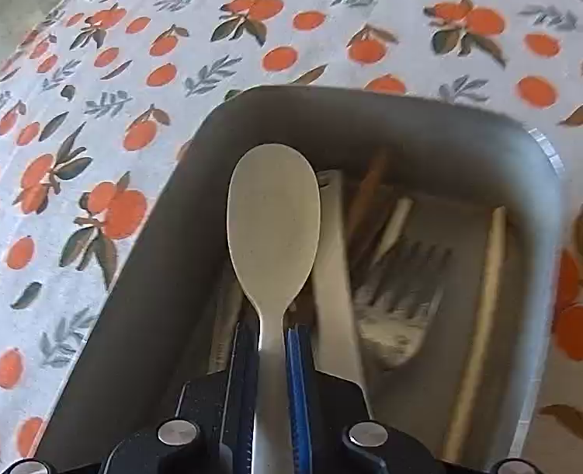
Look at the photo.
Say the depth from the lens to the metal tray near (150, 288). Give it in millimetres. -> Roughly 154 millimetres.
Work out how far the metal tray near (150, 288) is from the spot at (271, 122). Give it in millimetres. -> Estimated: 76 millimetres.
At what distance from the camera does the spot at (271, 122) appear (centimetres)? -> About 18 centimetres from the camera.
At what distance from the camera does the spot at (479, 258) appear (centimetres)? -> Approximately 17 centimetres.
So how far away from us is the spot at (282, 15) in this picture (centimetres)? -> Looks like 28 centimetres.
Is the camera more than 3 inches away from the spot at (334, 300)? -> yes
